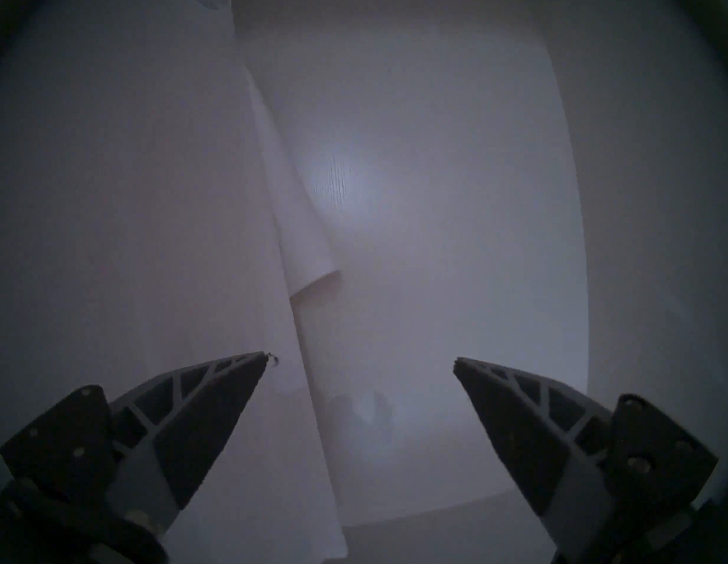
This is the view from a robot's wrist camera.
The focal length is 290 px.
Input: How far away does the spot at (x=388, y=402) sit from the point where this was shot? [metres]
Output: around 0.432 m
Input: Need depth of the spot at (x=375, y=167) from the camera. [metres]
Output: around 0.402 m
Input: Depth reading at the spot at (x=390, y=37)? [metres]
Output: around 0.390 m
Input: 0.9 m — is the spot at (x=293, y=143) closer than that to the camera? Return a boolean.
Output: true
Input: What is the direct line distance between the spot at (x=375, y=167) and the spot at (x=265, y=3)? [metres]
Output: around 0.329 m
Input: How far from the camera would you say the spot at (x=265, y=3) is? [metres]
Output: around 0.367 m
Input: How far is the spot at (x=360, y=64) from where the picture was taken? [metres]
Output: around 0.389 m
